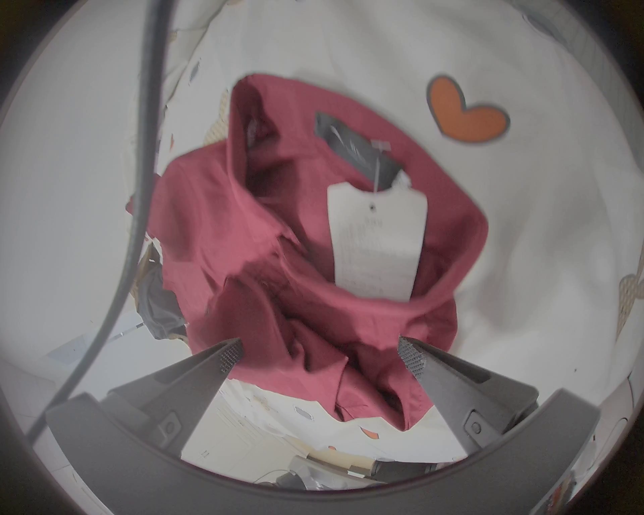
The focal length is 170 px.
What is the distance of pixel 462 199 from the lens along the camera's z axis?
0.210ft

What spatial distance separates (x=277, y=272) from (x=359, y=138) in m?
0.113

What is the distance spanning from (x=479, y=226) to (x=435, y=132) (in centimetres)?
4.7

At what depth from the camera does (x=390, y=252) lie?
8.4 centimetres

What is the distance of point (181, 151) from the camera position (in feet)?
0.662

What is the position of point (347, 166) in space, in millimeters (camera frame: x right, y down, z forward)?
(13, -45, 81)

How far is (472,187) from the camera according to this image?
0.196ft

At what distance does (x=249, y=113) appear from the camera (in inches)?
3.15

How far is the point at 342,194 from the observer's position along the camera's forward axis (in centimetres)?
8.4

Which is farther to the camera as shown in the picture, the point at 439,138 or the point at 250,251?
the point at 250,251

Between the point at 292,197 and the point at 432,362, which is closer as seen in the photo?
the point at 432,362

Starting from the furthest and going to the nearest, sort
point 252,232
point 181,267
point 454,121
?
point 181,267
point 252,232
point 454,121

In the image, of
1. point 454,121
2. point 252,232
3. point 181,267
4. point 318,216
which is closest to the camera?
point 454,121

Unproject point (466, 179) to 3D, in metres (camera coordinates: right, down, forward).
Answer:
(0.066, -0.035, 0.060)

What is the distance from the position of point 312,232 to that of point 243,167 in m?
0.057

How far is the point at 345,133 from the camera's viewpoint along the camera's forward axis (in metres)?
0.068

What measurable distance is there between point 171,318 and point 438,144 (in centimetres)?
79.0

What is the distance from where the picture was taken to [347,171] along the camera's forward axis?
3.26 inches

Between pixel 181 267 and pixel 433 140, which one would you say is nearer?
pixel 433 140

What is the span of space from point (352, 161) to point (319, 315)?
108 mm

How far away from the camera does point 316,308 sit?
13.1 cm

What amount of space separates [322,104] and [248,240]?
0.120 m

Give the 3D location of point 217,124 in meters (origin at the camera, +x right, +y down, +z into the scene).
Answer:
(-0.110, -0.141, 0.139)
